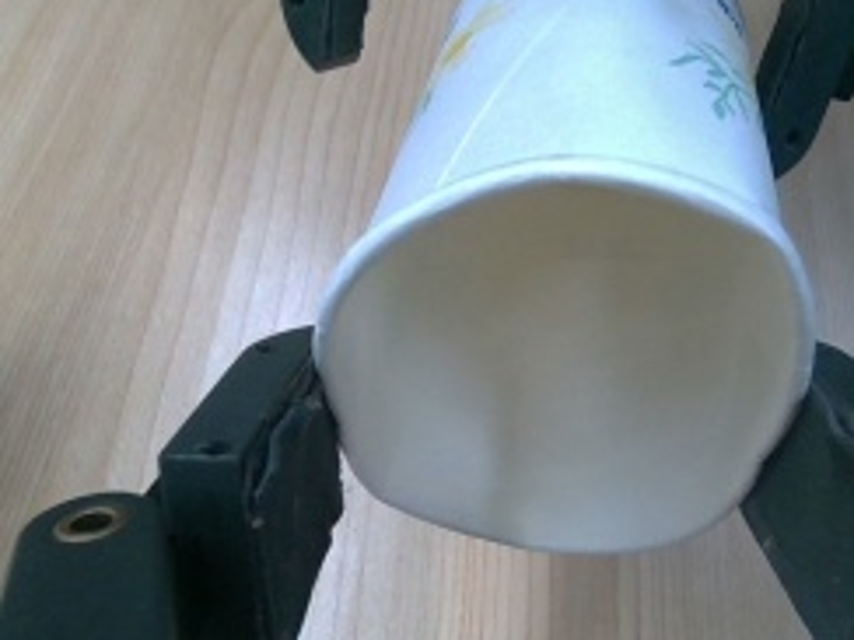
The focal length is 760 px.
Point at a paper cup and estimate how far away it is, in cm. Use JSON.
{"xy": [565, 337], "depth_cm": 8.6}
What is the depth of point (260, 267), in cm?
23.9
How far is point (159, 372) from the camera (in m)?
0.223
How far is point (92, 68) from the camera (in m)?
0.277
